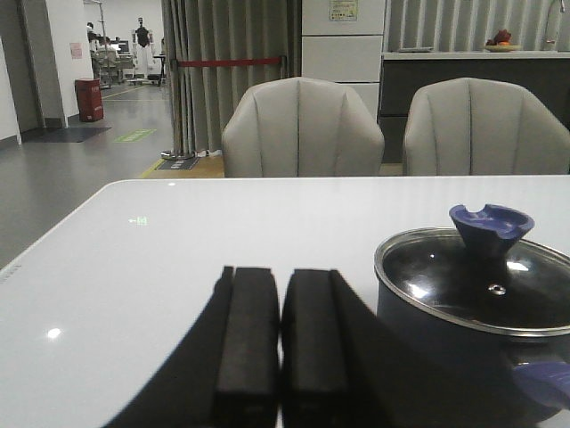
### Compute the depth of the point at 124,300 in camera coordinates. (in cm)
48.6 cm or so.

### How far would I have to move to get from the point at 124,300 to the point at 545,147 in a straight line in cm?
Just about 121.7 cm.

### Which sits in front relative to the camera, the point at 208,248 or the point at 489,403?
That would be the point at 489,403.

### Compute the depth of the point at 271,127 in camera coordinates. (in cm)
Its depth is about 134.6 cm.

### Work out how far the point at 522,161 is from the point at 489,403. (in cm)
Around 140.3 cm, point to point.

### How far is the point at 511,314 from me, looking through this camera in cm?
30.0 cm.

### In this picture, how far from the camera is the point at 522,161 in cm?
I'd say 129.3 cm.

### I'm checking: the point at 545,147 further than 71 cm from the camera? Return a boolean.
true

